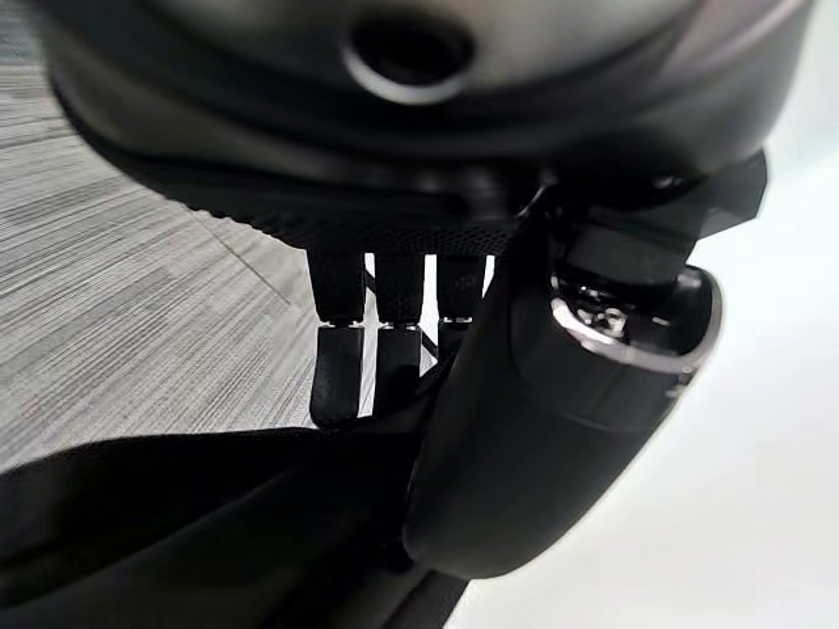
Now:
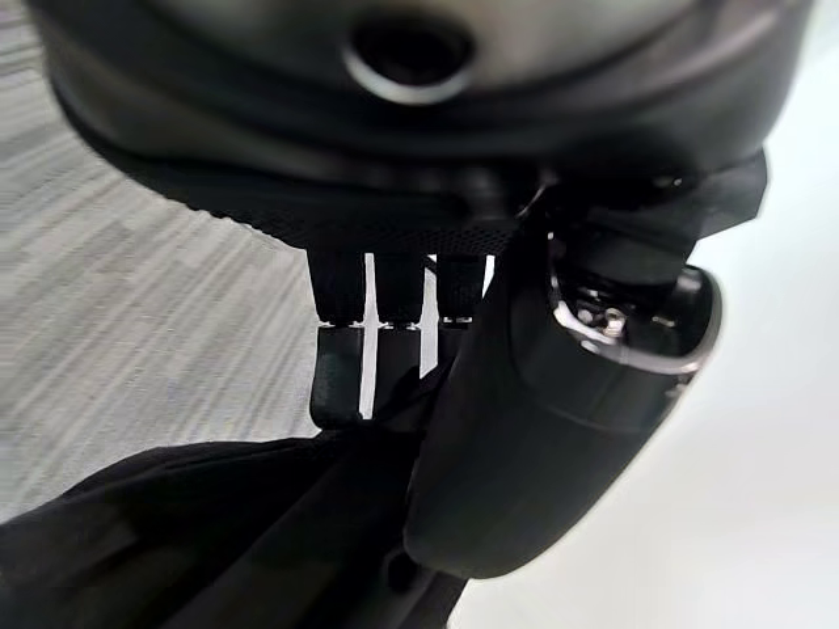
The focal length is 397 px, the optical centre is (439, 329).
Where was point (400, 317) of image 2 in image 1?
moved
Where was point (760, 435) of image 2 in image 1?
[672, 487]
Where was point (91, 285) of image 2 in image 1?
[126, 311]
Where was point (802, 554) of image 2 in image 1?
[701, 579]
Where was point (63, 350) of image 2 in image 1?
[97, 366]
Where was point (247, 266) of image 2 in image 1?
[256, 310]
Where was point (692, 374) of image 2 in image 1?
on the gripper
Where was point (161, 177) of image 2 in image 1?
on the gripper
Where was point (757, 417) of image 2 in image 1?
[670, 472]
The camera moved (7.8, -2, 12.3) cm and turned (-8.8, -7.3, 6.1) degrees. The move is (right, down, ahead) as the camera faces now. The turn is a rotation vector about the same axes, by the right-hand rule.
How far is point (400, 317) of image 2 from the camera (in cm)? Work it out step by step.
Same point in image 1: it moved, so can't triangulate
Estimated depth ≈ 15.4 cm
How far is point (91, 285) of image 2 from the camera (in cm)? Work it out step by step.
Same point in image 1: (126, 311)
Lens distortion: small
With the camera's turn undone = (126, 311) rotated by (8.8, 7.3, -6.1) degrees = (195, 282)
Shift in x = 195 - 91 = 104 px
Pixels from centre = 195 - 439 = -244 px
Depth = (focal length · move right - pixels from centre · move ahead) / shift = (397 · 7.8 - (-244) · 12.3) / 104 = (3096.6 - (-3001.2)) / 104 = 6097.8 / 104 = 58.6 cm
